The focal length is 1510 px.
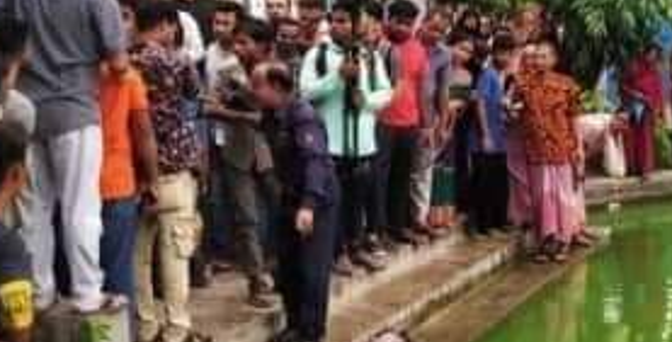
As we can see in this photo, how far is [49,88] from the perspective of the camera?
462cm

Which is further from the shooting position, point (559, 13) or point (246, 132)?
point (559, 13)

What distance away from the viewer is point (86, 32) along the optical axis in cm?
463

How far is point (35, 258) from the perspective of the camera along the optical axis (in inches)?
182

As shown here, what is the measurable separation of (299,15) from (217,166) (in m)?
1.39

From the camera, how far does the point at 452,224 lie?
8435mm

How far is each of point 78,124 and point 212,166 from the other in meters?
1.53

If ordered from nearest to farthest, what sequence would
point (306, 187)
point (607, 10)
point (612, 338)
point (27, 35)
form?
point (27, 35) < point (306, 187) < point (612, 338) < point (607, 10)

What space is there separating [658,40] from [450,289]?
465cm

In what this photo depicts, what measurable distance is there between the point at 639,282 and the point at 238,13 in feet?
10.5

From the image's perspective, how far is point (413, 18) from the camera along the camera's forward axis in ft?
24.9

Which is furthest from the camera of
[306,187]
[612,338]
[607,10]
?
[607,10]

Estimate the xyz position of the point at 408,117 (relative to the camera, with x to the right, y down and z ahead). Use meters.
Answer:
(0.35, -0.26, 7.35)

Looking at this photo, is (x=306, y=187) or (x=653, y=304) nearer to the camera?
(x=306, y=187)

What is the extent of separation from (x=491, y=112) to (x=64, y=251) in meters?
4.06

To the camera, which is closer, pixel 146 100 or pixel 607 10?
pixel 146 100

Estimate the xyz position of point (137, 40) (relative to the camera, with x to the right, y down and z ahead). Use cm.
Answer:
(-71, -46, 539)

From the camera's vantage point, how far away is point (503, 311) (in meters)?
7.32

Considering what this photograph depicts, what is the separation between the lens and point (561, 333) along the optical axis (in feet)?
23.3

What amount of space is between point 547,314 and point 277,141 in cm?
227

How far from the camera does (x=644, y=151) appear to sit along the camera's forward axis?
37.3ft

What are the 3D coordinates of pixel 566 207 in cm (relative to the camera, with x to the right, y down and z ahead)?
(132, 21, 860)

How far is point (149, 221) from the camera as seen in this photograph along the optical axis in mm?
5427
